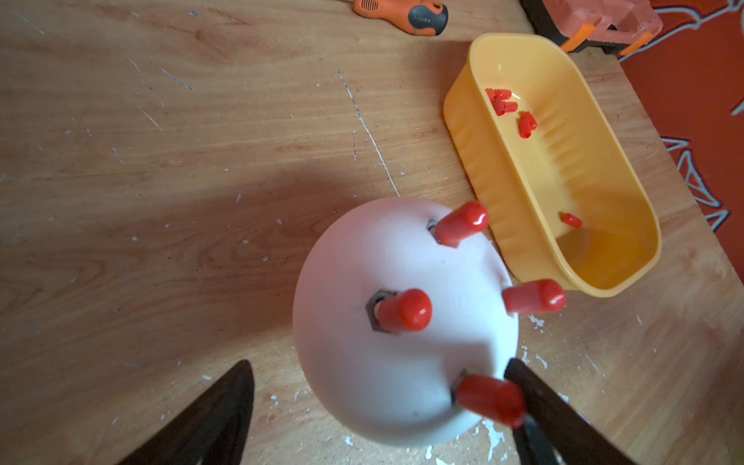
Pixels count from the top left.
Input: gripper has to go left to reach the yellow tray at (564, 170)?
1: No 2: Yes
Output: 1
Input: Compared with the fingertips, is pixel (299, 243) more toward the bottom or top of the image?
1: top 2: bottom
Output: 1
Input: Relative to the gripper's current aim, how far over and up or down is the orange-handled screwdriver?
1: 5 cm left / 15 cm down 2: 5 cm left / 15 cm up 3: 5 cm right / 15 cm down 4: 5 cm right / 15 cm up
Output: 4
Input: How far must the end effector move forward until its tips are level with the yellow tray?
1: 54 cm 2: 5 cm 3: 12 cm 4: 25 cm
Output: 4
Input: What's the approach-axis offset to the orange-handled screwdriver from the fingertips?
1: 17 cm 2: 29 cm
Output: 2
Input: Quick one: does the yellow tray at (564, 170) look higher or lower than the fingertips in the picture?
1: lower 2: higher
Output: 2
